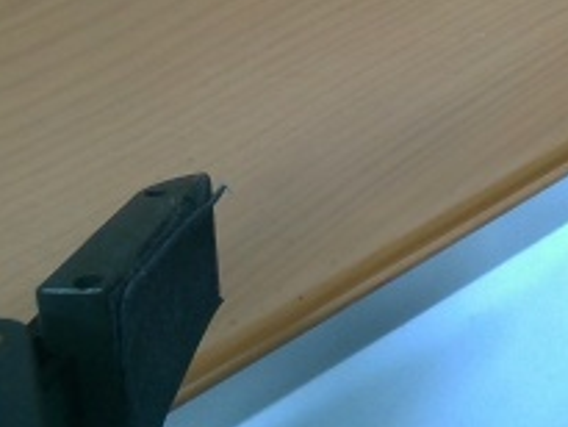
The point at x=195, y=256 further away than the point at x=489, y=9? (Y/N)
N
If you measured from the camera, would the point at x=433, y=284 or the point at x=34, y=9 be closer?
the point at x=433, y=284
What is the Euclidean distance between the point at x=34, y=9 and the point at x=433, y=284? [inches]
5.1 inches
